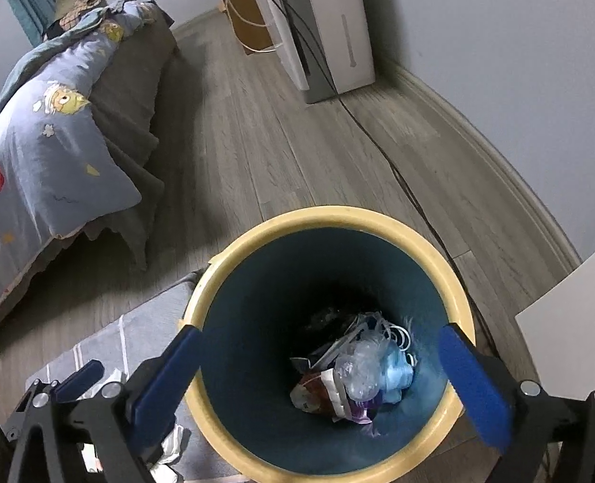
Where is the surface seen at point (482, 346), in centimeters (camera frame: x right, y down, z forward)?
(30.1, 17.3, 38.7)

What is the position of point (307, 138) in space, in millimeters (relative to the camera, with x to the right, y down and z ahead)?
(23, -273, 740)

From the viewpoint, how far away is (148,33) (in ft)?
3.52

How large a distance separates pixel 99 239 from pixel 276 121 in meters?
0.69

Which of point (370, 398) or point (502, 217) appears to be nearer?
point (370, 398)

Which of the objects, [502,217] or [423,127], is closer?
[502,217]

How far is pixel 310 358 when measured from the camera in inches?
15.40

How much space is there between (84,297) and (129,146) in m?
0.47

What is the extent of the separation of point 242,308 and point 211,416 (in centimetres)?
13.2

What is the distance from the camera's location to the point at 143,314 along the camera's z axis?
12.81 inches

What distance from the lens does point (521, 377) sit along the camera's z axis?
335 millimetres

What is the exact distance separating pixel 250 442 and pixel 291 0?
83.1 cm

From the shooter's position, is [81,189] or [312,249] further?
[81,189]

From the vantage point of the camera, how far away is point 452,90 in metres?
0.52

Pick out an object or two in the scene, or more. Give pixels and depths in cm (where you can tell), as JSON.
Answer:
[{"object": "blue quilt", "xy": [39, 166]}, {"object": "red wrapper", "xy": [317, 389], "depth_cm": 36.6}, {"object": "clear plastic bag", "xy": [360, 368]}]

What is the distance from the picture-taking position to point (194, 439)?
23.4cm

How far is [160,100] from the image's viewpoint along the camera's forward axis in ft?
3.98

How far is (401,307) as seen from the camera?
360 mm
